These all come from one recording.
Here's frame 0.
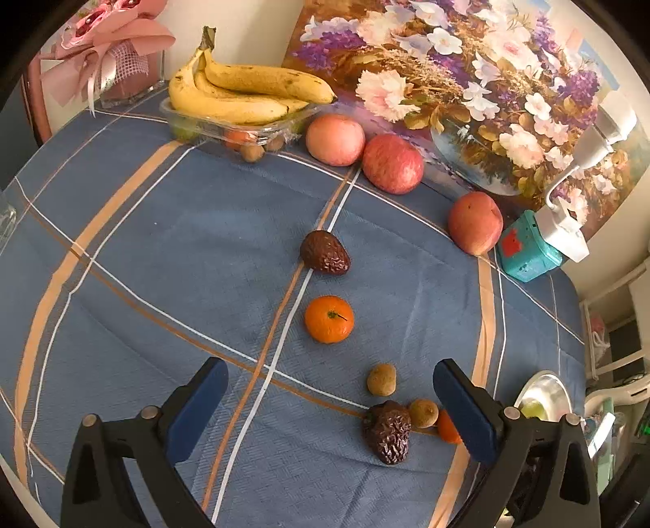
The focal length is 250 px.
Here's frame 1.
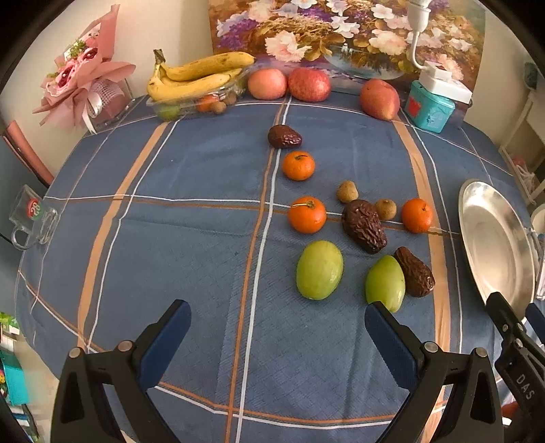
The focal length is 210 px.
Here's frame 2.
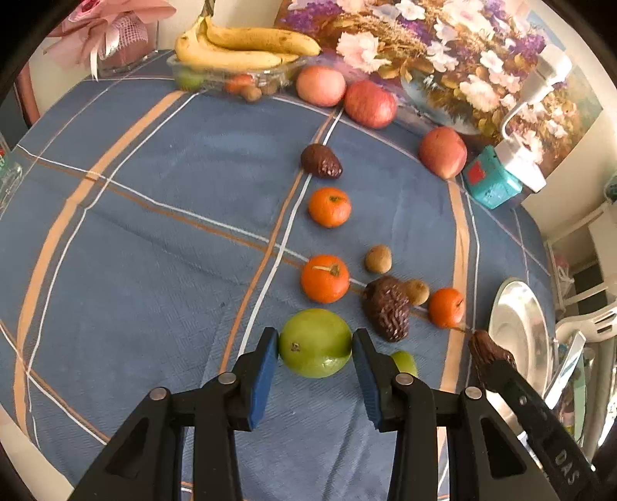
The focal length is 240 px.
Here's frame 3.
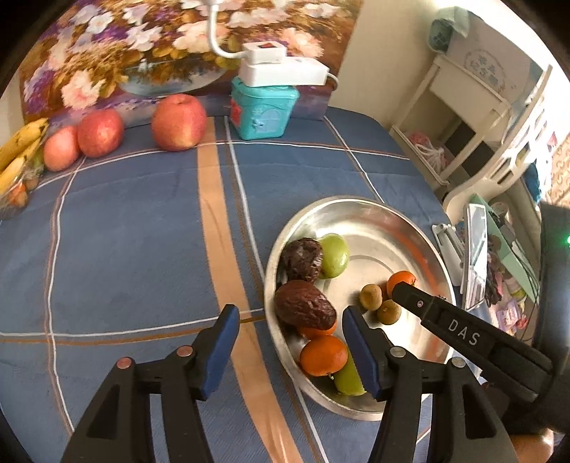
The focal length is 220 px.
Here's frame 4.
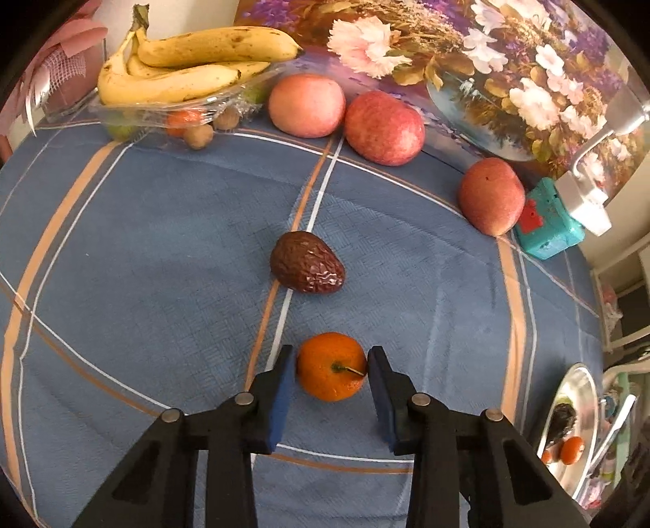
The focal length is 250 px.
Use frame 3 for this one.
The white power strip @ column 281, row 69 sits 20.0 centimetres from the camera.
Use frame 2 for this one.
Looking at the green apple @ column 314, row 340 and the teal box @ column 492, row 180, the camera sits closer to the green apple.
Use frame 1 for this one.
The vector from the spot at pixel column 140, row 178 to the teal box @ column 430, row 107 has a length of 49.8 centimetres.
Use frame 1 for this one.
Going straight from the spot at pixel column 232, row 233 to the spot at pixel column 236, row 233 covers 0.4 centimetres.
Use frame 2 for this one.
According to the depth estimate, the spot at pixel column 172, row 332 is 14.4 centimetres from the camera.
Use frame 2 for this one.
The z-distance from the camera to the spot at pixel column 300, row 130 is 24.5 centimetres.
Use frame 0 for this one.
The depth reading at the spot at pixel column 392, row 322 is 21.1 centimetres.
